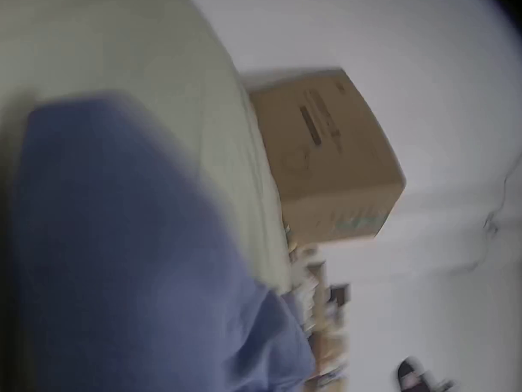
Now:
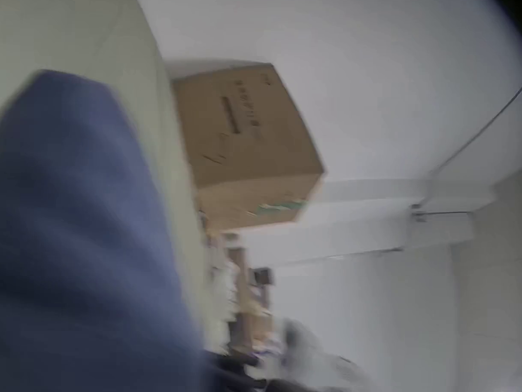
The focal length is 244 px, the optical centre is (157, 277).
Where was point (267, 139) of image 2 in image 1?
[347, 150]
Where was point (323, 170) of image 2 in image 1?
[403, 181]
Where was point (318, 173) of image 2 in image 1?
[399, 184]
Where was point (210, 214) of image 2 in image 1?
[295, 228]
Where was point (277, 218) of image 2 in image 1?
[360, 232]
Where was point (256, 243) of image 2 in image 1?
[336, 258]
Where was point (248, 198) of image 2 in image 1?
[332, 212]
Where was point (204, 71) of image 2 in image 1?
[279, 82]
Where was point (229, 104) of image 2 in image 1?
[308, 115]
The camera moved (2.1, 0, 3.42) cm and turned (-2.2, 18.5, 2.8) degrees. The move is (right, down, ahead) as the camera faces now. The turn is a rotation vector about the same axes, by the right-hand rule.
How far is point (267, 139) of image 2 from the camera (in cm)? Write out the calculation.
Same point in image 1: (347, 150)
Lens distortion: too large to triangulate
Depth ≈ 73.4 cm
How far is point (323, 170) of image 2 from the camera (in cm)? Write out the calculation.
Same point in image 1: (403, 181)
Lens distortion: too large to triangulate
Depth ≈ 66.6 cm
